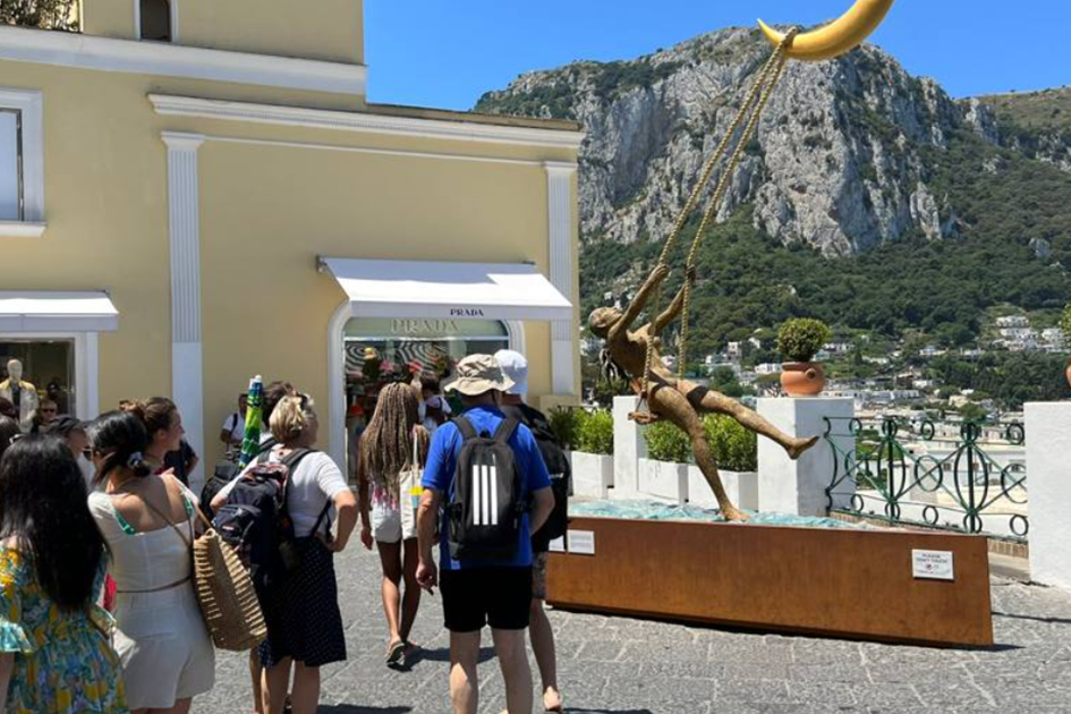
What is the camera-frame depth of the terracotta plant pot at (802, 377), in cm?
971.9
